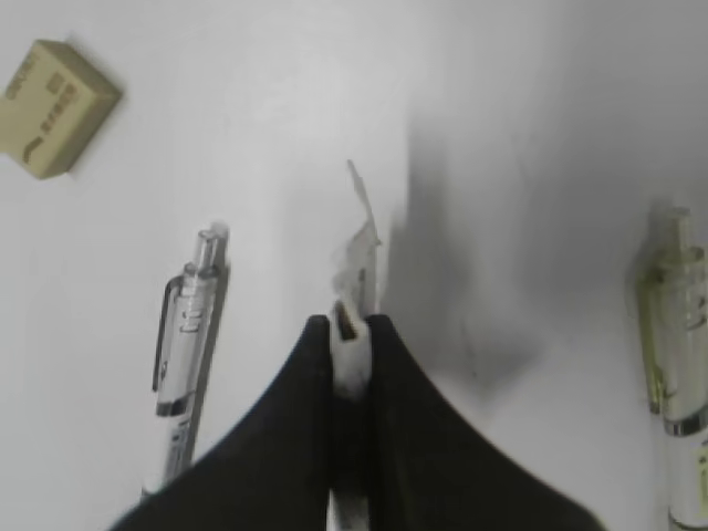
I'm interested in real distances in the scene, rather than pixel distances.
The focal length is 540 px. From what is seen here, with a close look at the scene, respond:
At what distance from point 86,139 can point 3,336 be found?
77 millimetres

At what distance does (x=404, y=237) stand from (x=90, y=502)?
0.15 meters

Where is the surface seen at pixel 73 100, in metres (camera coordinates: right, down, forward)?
(-0.072, -0.037, 0.140)

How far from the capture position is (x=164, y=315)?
163mm

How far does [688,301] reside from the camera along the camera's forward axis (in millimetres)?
135

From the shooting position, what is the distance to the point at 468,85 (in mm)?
135

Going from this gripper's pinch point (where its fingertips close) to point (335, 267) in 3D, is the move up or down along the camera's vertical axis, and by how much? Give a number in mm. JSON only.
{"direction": "up", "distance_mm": 19}

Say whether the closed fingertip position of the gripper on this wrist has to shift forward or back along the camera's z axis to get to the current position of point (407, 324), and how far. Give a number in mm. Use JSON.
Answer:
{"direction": "forward", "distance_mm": 36}

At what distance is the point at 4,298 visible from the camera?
6.87 inches

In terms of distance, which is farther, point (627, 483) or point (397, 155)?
point (627, 483)

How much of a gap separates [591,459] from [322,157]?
4.68 inches

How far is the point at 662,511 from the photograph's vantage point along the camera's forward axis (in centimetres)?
16.5

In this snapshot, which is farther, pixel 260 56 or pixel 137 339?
pixel 137 339

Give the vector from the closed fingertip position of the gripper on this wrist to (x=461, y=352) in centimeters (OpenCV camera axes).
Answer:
(3.2, 0.6, 3.6)

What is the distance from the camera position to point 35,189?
0.527 feet

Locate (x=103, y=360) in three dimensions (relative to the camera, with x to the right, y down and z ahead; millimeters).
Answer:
(-82, 37, 176)

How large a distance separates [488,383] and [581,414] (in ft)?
0.09

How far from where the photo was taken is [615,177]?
136 millimetres

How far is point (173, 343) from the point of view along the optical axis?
16.2 centimetres

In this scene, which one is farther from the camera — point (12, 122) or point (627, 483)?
point (627, 483)

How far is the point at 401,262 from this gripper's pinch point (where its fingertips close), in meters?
0.04

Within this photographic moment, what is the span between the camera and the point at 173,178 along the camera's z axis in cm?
15.4

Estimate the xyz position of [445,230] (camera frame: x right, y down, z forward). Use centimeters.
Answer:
(2.4, -0.4, 14.7)

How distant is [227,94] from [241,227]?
0.04m

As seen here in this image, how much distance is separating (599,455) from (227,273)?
0.12 m
